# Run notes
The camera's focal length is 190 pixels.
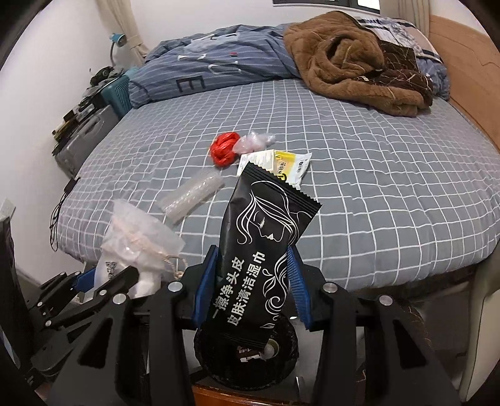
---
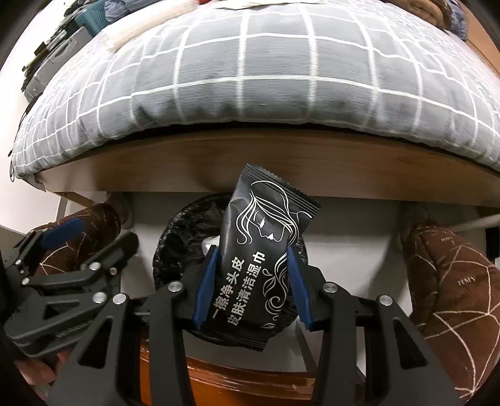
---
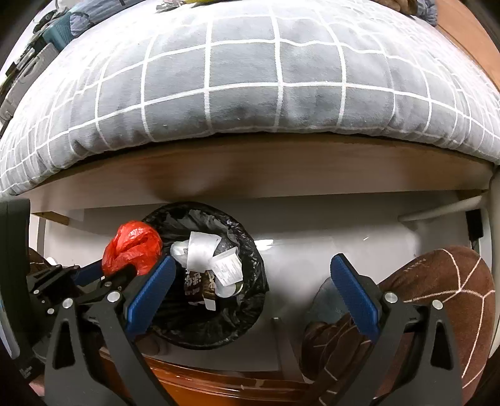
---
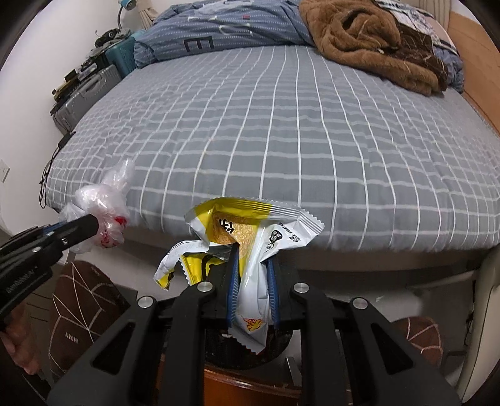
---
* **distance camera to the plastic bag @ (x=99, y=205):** 12.7 centimetres
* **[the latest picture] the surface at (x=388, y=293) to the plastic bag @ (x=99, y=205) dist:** 87.3 centimetres
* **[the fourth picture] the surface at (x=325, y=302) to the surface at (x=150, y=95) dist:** 67.5 centimetres
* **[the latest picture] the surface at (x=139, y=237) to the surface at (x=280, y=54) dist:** 81.6 centimetres
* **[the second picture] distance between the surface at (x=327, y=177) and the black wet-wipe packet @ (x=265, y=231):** 18.0 centimetres
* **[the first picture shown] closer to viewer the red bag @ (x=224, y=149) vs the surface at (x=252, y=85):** the red bag @ (x=224, y=149)
